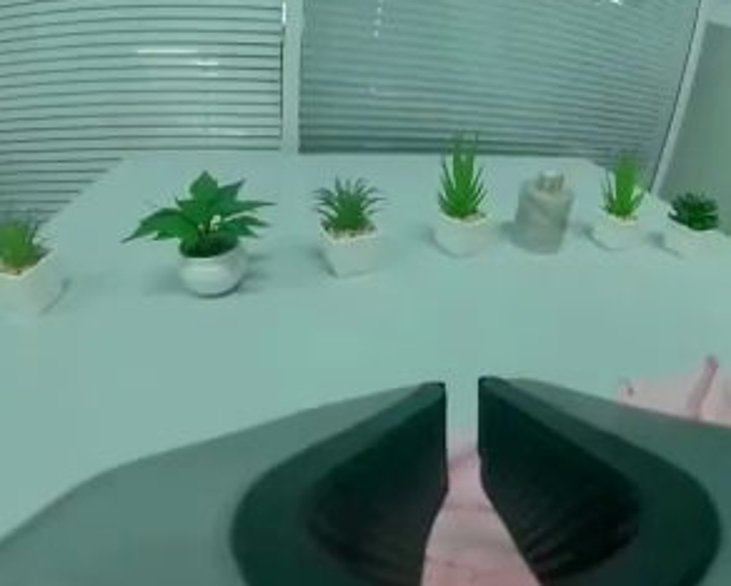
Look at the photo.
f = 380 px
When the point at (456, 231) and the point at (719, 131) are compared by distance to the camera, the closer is the point at (456, 231).
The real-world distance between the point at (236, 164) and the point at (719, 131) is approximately 1762 millimeters.
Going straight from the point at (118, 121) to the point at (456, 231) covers 709 millimeters.
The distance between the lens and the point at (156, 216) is 305 millimeters.
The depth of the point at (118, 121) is 667 millimeters.
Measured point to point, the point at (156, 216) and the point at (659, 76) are 1216 millimeters apart.
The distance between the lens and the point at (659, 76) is 739 millimeters.
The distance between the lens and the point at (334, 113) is 721 millimeters.
